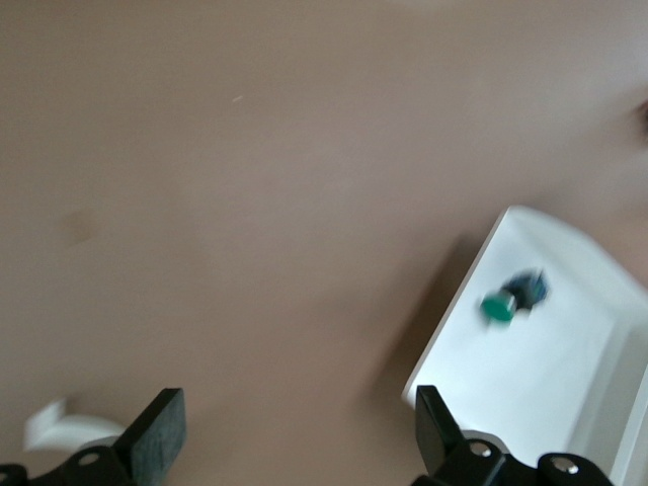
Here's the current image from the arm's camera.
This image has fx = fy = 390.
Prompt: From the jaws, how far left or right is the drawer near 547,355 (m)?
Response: Right 0.289 meters

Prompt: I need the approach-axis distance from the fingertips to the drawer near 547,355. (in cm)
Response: About 32.2 centimeters

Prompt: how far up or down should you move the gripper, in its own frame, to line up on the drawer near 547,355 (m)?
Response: Down 0.104 meters

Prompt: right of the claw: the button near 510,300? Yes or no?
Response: Yes

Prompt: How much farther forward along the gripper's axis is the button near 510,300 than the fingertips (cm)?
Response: About 28.3 centimeters

